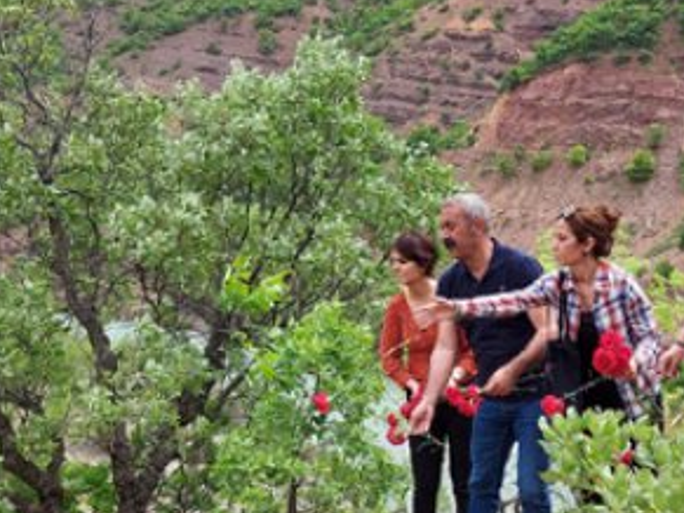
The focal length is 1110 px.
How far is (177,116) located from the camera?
8742 millimetres

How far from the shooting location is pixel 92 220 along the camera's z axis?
28.6 ft

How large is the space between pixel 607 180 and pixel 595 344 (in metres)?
48.9

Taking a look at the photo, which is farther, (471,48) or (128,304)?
(471,48)

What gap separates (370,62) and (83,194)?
2383 millimetres

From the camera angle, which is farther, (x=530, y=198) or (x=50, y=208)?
(x=530, y=198)

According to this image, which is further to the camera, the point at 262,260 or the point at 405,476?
the point at 262,260

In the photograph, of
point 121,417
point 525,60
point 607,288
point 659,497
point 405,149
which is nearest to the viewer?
point 659,497

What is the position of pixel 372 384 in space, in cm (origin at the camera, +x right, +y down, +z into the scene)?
(11, 47, 409)

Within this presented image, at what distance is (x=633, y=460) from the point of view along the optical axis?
3.46 meters

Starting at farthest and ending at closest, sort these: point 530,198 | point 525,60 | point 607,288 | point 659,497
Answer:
point 525,60, point 530,198, point 607,288, point 659,497

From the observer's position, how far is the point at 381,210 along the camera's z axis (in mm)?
8124

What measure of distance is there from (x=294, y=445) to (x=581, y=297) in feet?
4.04

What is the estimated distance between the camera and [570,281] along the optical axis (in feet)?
13.9

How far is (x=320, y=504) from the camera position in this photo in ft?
14.1

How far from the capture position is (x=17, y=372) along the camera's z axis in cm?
816

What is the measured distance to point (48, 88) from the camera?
9.15m

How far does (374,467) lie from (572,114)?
53.4 meters

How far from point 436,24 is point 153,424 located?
65928 mm

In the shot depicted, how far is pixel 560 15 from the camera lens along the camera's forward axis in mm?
68005

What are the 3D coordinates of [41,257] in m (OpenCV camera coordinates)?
(-2.33, 0.01, 8.79)

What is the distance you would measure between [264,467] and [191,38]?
70275 mm

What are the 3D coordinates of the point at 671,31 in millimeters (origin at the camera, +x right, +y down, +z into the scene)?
(16966, -11572, 56670)
